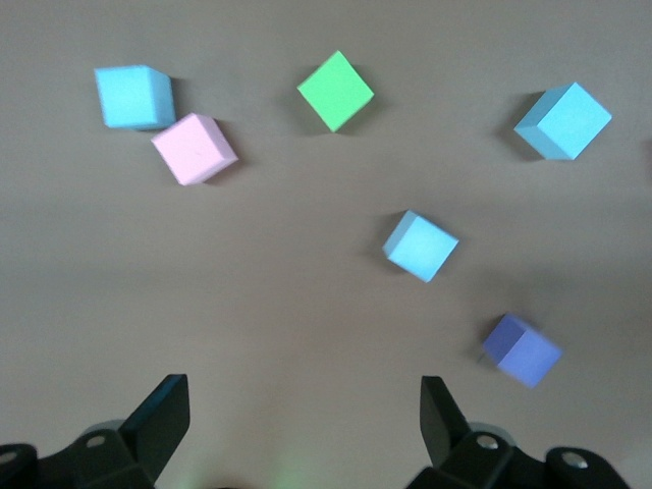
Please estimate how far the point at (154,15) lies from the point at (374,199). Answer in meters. ~0.353 m.
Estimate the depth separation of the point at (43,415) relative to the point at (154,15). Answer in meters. ~0.136 m.
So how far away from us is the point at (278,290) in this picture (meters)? ~0.557 m.
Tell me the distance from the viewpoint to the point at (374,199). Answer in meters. ~0.524 m.
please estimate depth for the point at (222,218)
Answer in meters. ~0.535 m.
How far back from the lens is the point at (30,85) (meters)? ~0.499 m.
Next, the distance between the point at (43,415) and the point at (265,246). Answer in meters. ~0.453 m.
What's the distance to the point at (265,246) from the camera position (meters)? ~0.542 m.
